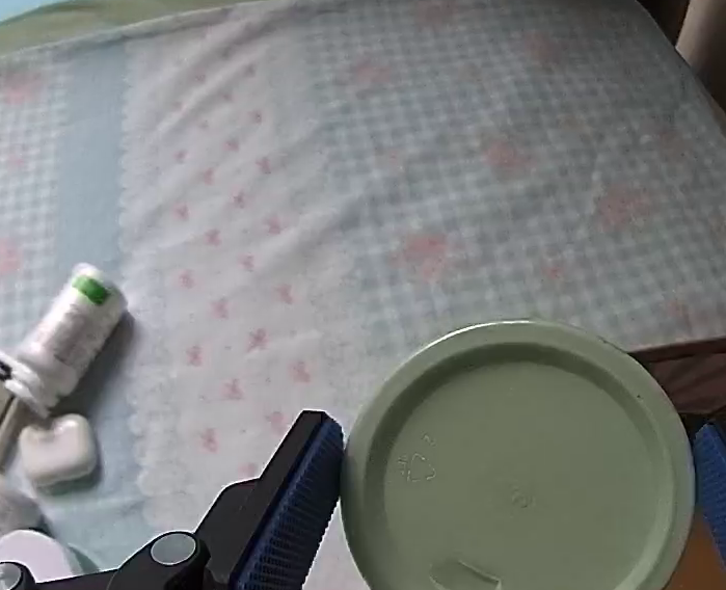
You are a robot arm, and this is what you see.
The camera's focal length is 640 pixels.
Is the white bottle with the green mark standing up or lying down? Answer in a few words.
Lying down
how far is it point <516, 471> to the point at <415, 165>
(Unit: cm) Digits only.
43.0
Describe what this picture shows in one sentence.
A gripper with blue ridged pads holds a round green plastic object by a patterned cloth, with a white bottle and other small white items lying on the cloth to the left.
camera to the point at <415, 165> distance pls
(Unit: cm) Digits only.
52.4
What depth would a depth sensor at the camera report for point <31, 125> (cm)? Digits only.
55.4
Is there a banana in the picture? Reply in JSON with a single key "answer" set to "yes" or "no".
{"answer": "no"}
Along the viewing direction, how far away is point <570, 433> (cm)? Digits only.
11.8
